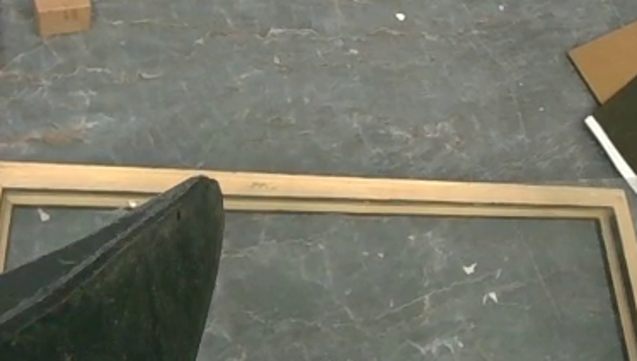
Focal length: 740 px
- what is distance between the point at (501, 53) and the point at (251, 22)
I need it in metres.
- around 0.204 metres
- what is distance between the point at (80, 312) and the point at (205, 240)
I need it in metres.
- around 0.047 metres
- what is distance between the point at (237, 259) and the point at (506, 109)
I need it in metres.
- around 0.240 metres
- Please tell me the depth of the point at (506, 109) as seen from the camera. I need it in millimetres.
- around 564 millimetres
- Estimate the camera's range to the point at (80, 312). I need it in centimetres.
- around 9.8 centimetres
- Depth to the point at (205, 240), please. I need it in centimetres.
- around 14.4 centimetres
